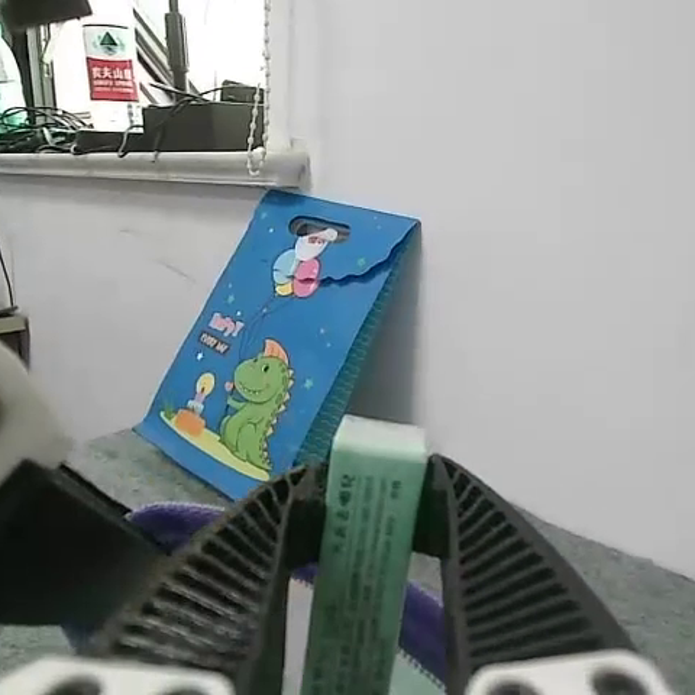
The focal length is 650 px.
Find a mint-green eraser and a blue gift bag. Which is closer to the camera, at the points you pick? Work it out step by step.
Mint-green eraser: at (362, 566), depth ≈ 11.6 cm
Blue gift bag: at (284, 364), depth ≈ 54.0 cm
Comparison: 11.6 < 54.0
Closer: mint-green eraser
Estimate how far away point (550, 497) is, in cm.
50.1
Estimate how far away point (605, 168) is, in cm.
43.4
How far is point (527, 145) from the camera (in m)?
0.465
